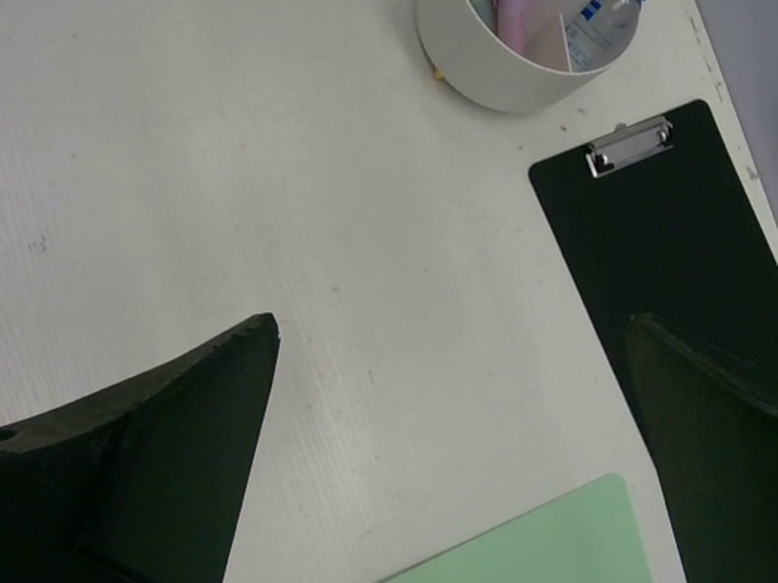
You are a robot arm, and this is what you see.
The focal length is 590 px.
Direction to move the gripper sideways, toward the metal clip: right.
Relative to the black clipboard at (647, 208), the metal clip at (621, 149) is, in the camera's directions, 2 cm to the left, 5 cm up and 0 cm back.
